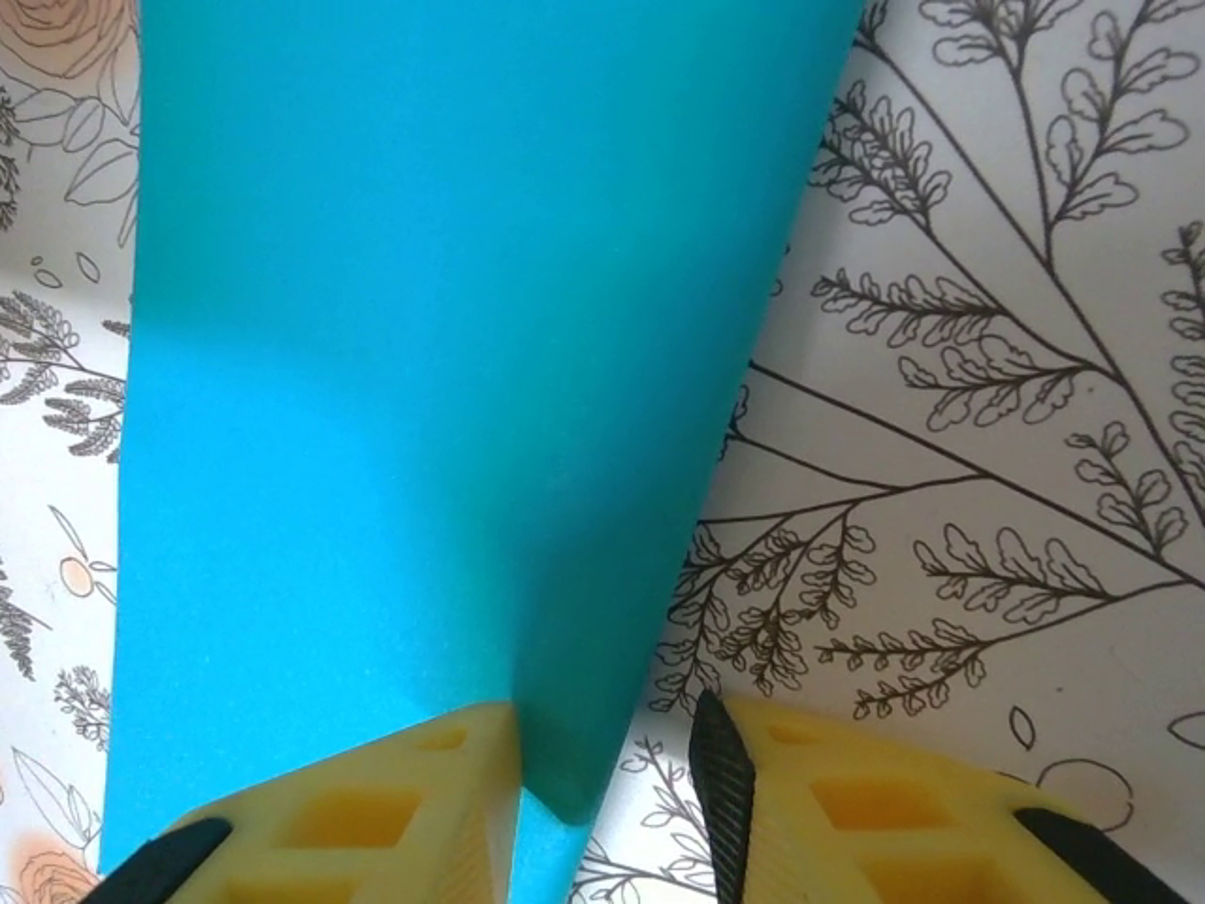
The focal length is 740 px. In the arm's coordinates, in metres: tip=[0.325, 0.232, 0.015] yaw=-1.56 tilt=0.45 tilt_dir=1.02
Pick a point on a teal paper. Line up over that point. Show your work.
Teal paper: at (462, 243)
Going straight down, the gripper lands at: (618, 729)
Error right in the picture ≈ -0.018 m
Error up in the picture ≈ 0.060 m
Picture right, in the arm's axes = (cos(yaw), sin(yaw)) = (cos(-1.56), sin(-1.56)) = (0.011, -1.000)
Picture up, in the arm's axes = (-sin(yaw), cos(yaw)) = (1.000, 0.011)
Move = error right × picture right + error up × picture up = -0.018 × (0.011, -1.000) + 0.060 × (1.000, 0.011) = (0.060, 0.019) m
Goal = tip + move = (0.325, 0.232) + (0.060, 0.019) = (0.385, 0.251) m
Length of the move = √(0.060² + 0.019²) = 0.063 m
Lined up already (within 0.02 m)? 0.063 ≥ 0.02, so no
